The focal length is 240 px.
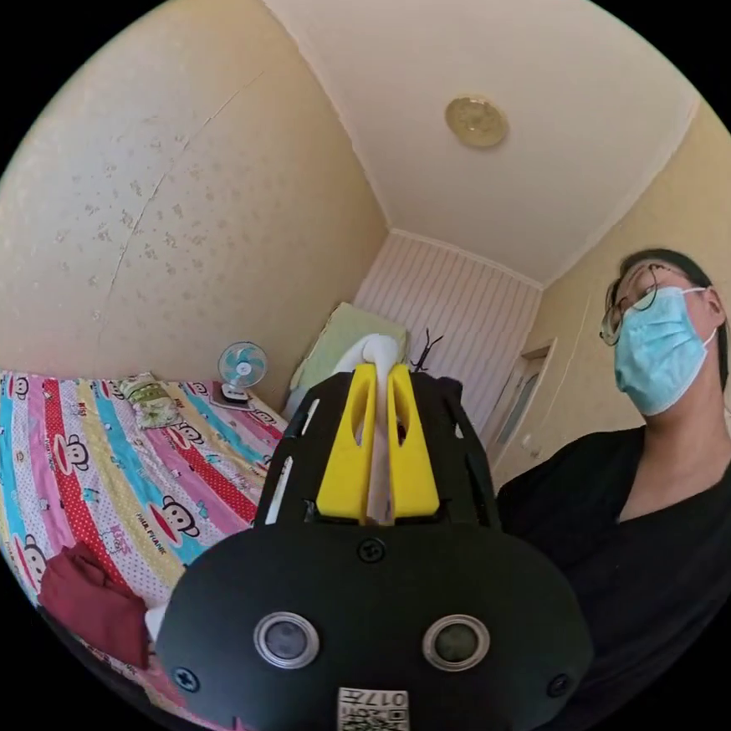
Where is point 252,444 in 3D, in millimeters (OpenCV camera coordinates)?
(-691, 474, 1298)

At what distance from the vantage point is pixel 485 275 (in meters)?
2.346

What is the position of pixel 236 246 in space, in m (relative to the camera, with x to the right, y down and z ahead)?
(-0.887, -0.801, 1.355)

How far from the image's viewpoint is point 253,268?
1.560 meters

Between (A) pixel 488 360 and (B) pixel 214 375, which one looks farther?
(A) pixel 488 360

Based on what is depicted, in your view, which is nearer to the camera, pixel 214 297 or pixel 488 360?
pixel 214 297

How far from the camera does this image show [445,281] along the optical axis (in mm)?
2484

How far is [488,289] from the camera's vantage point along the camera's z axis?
92.18 inches

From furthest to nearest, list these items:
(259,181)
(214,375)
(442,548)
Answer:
1. (214,375)
2. (259,181)
3. (442,548)

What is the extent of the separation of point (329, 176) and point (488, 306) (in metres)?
2.057

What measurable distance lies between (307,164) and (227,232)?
31.80 inches

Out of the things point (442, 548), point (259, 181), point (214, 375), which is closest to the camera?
point (442, 548)

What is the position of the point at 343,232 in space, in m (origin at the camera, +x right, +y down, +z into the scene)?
(-0.233, -1.303, 2.117)

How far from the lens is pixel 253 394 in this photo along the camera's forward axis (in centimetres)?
183.5

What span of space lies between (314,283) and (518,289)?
87.28 inches

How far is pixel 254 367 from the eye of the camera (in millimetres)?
1663

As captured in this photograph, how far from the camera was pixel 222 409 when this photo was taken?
1.467 m

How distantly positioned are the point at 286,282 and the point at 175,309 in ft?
3.109

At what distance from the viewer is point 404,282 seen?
103.42 inches

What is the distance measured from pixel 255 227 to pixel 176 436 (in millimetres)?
1403

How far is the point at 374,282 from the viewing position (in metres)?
2.742

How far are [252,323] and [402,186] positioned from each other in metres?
1.873

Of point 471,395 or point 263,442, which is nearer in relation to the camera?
point 263,442
